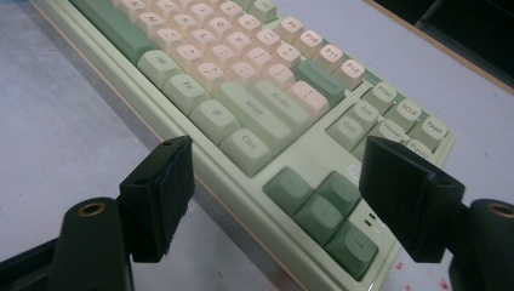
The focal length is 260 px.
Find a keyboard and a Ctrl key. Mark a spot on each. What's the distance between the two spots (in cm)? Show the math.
Keyboard: pixel (229, 75), depth ≈ 15.9 cm
Ctrl key: pixel (246, 150), depth ≈ 12.7 cm
Offset in the image plane ≈ 4.6 cm
Depth offset = 15.9 − 12.7 = 3.2 cm
Total distance = √(offset in the image plane² + depth offset²) = √(4.6² + 3.2²) = 5.6 cm
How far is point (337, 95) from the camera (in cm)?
16.6
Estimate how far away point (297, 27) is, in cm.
19.5
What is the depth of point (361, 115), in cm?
16.0
